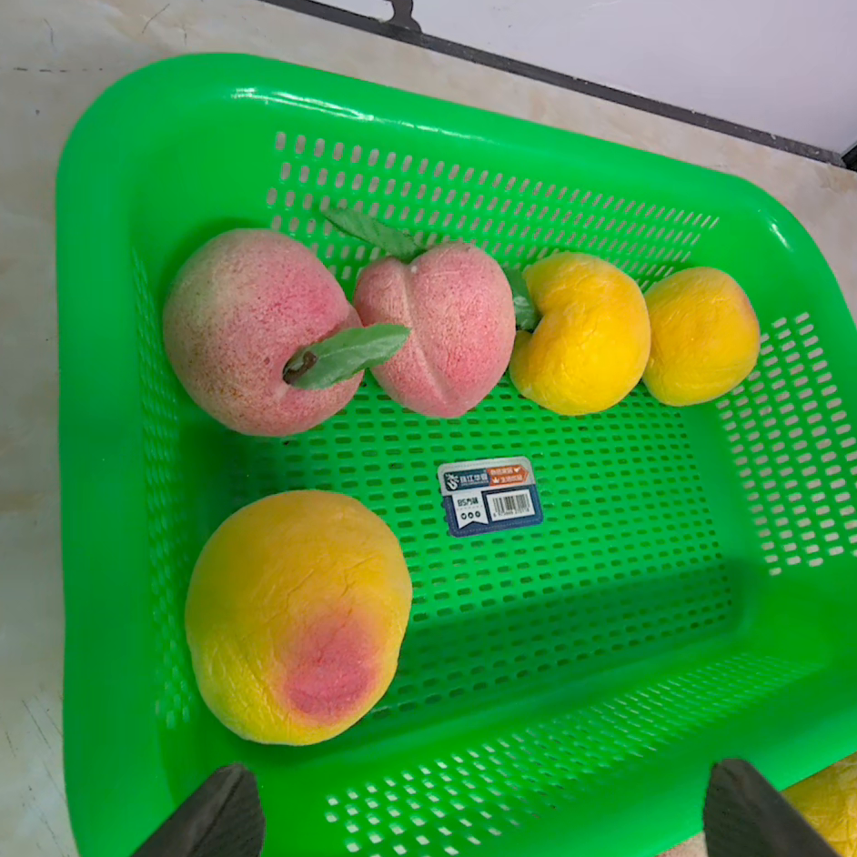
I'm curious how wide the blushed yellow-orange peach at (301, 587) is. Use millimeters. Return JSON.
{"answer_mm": 67}
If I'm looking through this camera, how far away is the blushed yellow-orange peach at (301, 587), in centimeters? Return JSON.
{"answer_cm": 17.5}
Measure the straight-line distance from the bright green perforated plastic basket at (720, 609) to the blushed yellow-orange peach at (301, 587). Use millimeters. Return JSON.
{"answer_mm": 267}
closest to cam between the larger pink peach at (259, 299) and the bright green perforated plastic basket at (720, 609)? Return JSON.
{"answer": "larger pink peach"}
